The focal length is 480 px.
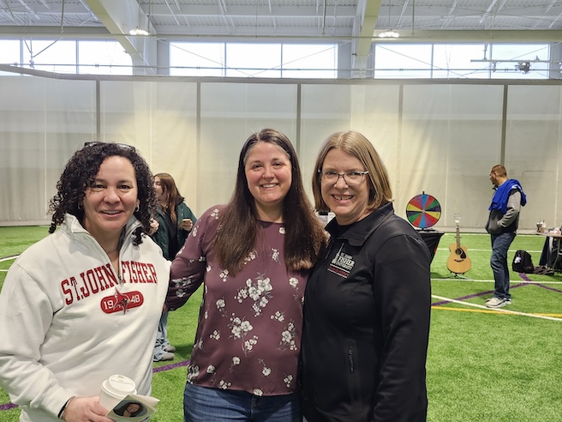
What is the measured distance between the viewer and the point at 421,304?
52.6 inches

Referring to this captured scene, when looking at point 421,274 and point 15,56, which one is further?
point 15,56

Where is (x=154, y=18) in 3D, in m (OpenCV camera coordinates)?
(-5.44, -8.31, 21.07)

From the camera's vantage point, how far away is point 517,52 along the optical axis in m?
22.3

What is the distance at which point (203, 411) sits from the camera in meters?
1.59

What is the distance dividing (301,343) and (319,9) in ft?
66.3

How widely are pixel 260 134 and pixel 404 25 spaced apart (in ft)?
68.8

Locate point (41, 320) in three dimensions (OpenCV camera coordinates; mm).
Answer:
(-653, 299, 1331)

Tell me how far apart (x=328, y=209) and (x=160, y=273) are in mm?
623

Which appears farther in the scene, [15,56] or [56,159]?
[15,56]

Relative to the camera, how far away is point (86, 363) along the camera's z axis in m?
1.39

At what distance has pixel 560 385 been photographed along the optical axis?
3.88m

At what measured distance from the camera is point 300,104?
640 inches

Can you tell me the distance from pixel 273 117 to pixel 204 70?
323 inches

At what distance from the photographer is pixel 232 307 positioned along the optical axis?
1.59 m

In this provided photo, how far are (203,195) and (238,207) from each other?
48.6ft

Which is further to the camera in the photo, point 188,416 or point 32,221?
point 32,221

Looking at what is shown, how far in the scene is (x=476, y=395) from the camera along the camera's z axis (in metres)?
3.67

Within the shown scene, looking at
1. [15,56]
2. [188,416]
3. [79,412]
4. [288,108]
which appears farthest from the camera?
[15,56]

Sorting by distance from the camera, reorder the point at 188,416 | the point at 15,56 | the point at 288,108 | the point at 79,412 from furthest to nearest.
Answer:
the point at 15,56
the point at 288,108
the point at 188,416
the point at 79,412

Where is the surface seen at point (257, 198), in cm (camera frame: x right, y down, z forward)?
(-8, -4, 168)

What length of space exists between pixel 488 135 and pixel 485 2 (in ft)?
20.5

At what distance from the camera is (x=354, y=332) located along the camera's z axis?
1408mm
